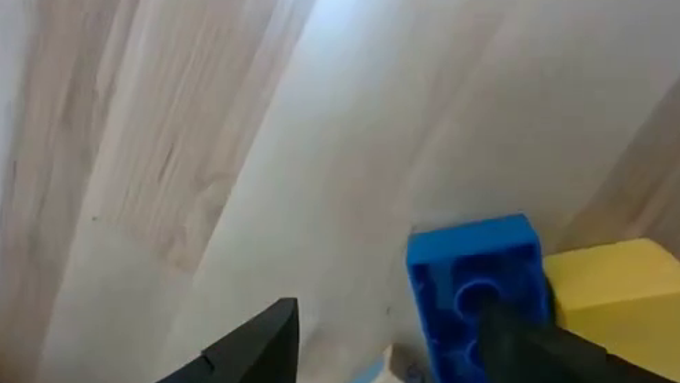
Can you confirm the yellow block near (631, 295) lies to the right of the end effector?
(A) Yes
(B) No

(A)

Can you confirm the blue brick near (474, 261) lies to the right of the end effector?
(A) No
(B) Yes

(B)

